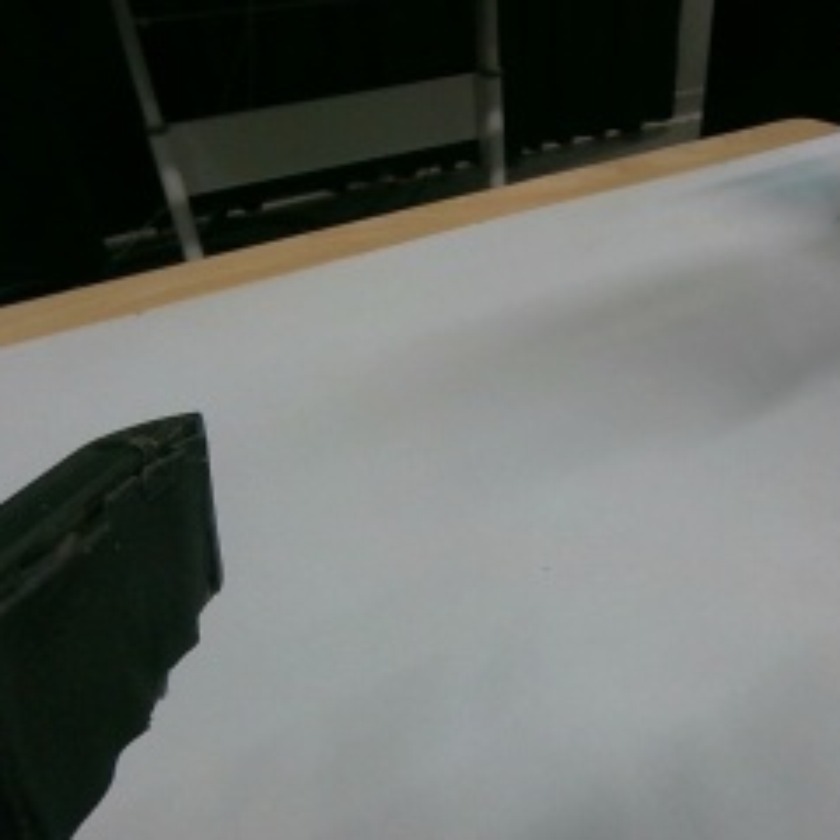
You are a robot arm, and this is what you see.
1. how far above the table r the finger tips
105 mm
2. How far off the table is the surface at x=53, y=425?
0 mm
